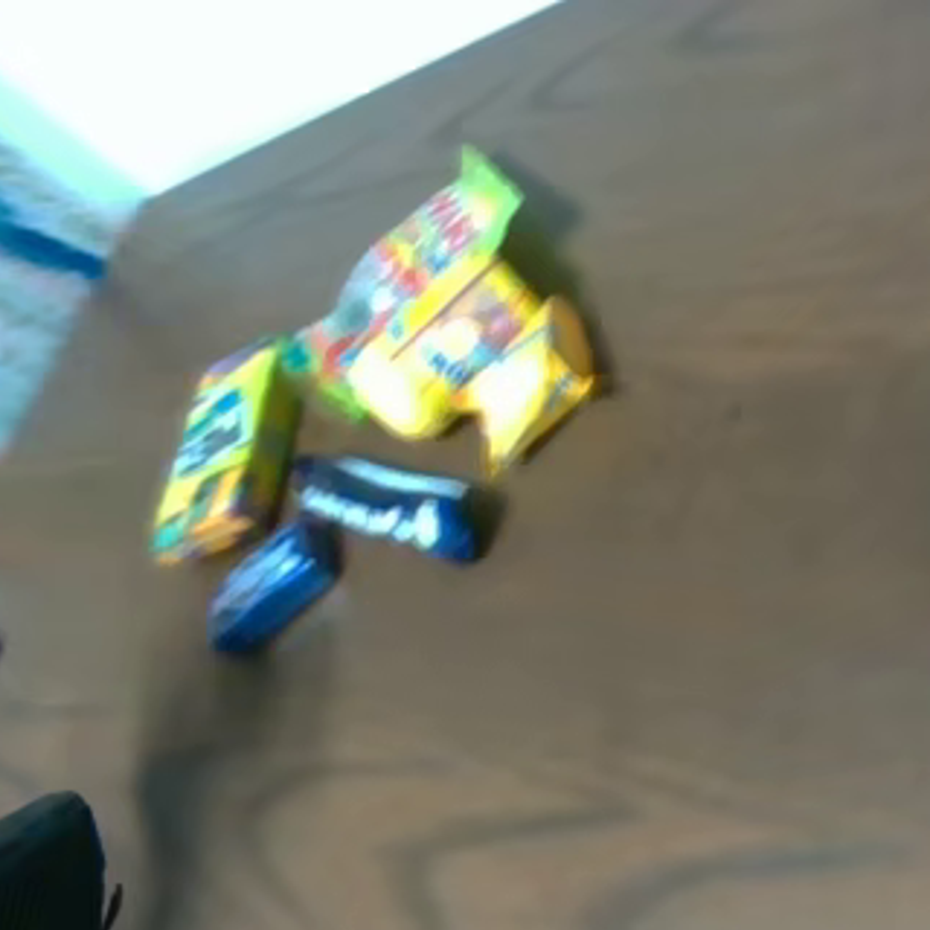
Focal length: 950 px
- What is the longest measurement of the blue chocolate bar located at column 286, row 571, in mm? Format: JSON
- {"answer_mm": 83}
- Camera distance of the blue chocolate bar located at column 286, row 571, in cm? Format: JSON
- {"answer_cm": 48.0}
